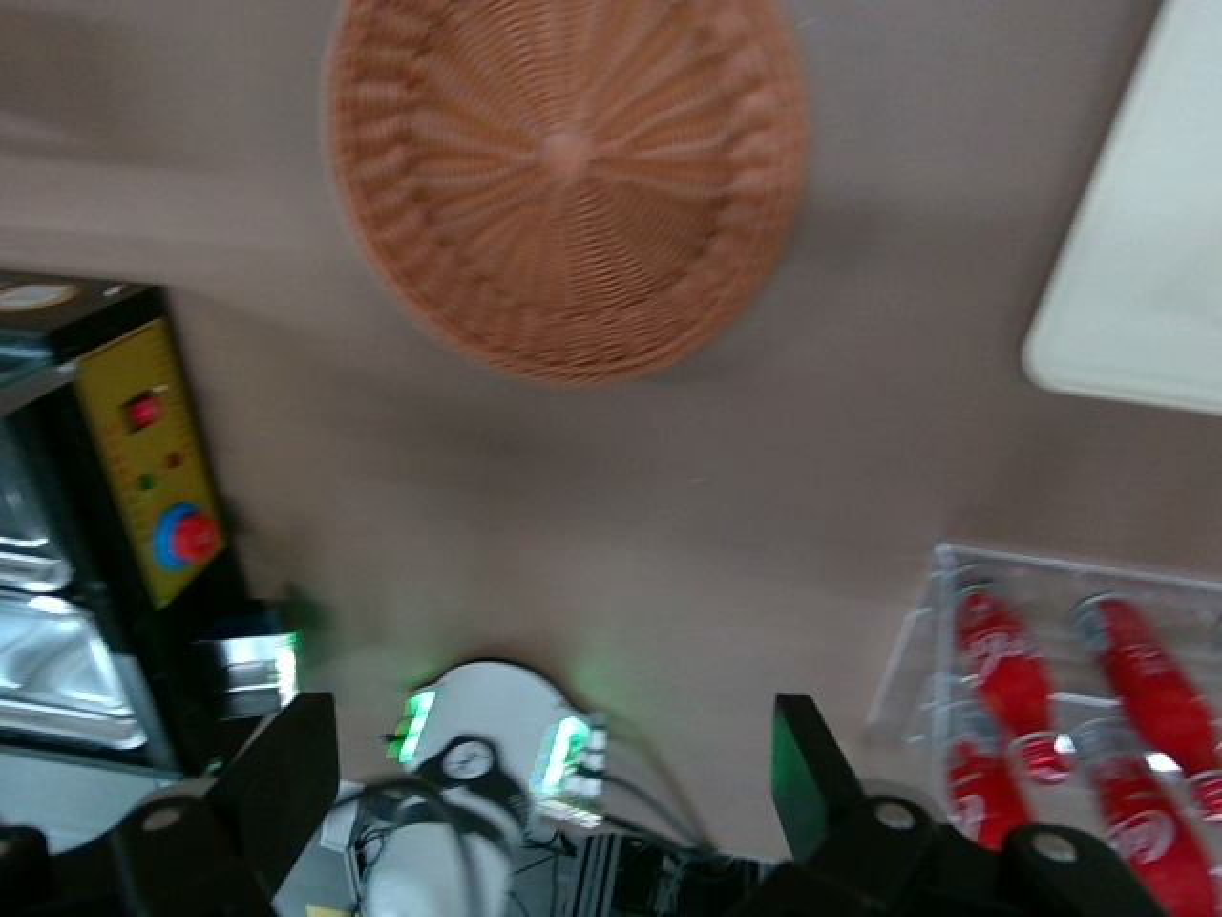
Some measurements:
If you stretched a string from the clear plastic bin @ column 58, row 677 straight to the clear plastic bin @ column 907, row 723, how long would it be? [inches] The distance of the clear plastic bin @ column 58, row 677 from the clear plastic bin @ column 907, row 723 is about 32.1 in.
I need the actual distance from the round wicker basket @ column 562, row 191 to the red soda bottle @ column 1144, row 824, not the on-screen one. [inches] The distance of the round wicker basket @ column 562, row 191 from the red soda bottle @ column 1144, row 824 is about 23.2 in.
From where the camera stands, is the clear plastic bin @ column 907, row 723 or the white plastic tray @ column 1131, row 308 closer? Of the two, the clear plastic bin @ column 907, row 723 and the white plastic tray @ column 1131, row 308, the one nearest the camera is the white plastic tray.
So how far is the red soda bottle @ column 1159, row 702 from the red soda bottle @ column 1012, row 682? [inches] A straight line from the red soda bottle @ column 1159, row 702 to the red soda bottle @ column 1012, row 682 would be 4.4 in long.
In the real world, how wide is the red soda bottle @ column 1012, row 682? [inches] To fit around the red soda bottle @ column 1012, row 682, the fingers should spread 1.9 in.
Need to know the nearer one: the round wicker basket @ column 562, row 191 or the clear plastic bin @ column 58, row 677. When the round wicker basket @ column 562, row 191 and the clear plastic bin @ column 58, row 677 are compared by distance to the camera, the closer is the round wicker basket.
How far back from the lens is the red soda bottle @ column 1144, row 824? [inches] The depth of the red soda bottle @ column 1144, row 824 is 20.1 in.
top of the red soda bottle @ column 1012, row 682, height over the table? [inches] Measured up from the table, the highest point of the red soda bottle @ column 1012, row 682 is at 7.2 in.
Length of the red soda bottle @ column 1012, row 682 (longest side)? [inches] The physical length of the red soda bottle @ column 1012, row 682 comes to roughly 6.9 in.
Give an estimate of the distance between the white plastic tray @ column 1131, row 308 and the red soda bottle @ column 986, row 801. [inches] From the white plastic tray @ column 1131, row 308 to the red soda bottle @ column 986, row 801 it is 14.0 in.
